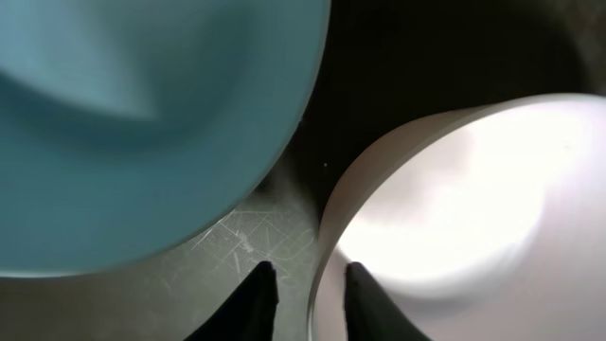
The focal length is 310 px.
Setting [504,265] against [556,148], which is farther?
[504,265]

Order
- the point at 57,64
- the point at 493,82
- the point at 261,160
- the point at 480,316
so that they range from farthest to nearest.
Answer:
the point at 480,316 > the point at 493,82 > the point at 57,64 > the point at 261,160

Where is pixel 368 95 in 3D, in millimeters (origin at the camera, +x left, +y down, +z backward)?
(-23, -27, -110)

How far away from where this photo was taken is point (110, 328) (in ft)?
0.42

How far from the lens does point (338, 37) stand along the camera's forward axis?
0.10m

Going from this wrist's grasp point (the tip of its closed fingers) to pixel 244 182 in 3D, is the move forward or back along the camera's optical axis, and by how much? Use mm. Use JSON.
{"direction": "back", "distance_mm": 30}

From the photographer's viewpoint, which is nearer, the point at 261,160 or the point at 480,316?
the point at 261,160

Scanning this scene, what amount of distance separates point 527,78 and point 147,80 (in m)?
0.14

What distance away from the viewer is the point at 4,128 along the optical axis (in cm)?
8.9

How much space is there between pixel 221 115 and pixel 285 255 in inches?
2.49

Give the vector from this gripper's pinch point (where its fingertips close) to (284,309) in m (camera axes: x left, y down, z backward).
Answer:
(0.008, 0.027, -0.041)

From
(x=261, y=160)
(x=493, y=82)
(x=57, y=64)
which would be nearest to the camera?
(x=261, y=160)

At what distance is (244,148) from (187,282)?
0.08 meters

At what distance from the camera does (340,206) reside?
0.326 feet

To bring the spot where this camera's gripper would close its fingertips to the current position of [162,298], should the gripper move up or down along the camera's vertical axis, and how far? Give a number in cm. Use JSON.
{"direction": "down", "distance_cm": 1.9}

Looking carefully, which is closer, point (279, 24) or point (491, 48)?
point (279, 24)

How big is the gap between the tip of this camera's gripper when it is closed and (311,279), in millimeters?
40

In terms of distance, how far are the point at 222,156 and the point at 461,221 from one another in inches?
4.12

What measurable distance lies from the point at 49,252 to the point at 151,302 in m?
0.07

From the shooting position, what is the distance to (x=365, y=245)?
129 mm

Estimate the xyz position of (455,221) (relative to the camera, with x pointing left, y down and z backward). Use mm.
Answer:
(-64, 21, -131)

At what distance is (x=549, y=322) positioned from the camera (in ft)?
0.40

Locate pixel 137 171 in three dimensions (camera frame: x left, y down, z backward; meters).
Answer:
(0.051, 0.000, -0.094)

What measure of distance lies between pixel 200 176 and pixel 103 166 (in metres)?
0.04

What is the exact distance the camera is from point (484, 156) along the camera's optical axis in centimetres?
12.0

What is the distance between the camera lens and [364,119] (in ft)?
0.37

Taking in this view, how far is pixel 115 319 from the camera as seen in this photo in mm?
127
